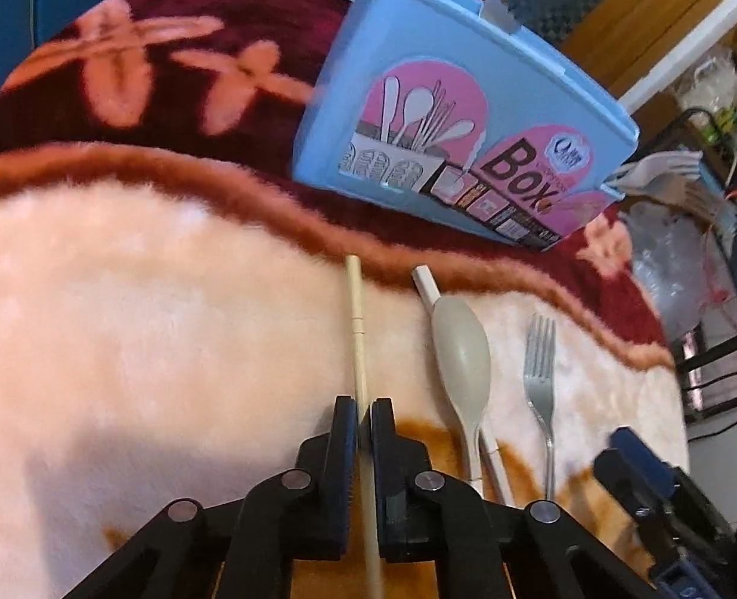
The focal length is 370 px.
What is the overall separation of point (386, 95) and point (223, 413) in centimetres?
13.0

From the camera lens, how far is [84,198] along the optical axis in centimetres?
11.4

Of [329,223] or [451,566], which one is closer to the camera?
[451,566]

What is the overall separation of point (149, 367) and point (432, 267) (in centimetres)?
13.1

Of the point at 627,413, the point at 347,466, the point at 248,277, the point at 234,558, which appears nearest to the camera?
the point at 234,558

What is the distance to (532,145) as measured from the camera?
146 millimetres

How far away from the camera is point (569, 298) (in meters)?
0.222

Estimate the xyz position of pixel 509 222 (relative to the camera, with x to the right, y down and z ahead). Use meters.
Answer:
(0.082, -0.045, 0.200)

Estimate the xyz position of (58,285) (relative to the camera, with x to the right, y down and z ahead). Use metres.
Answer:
(-0.112, -0.006, 0.098)

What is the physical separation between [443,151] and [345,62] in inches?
2.27

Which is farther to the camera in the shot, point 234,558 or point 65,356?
point 65,356

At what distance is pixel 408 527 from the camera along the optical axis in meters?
0.067

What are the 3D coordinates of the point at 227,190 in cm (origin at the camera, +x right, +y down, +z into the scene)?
(-6.0, -4.7, 14.6)

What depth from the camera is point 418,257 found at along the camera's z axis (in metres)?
0.176

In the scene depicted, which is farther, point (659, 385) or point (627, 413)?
point (659, 385)

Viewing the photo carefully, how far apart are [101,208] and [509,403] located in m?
0.200

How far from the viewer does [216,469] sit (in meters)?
0.101

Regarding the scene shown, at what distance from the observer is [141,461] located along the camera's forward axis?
9.2 cm

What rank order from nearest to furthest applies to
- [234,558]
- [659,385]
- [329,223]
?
[234,558] < [329,223] < [659,385]

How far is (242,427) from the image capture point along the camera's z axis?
0.111m

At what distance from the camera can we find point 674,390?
259 mm

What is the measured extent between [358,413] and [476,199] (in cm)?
12.3

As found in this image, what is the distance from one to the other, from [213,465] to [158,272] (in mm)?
71
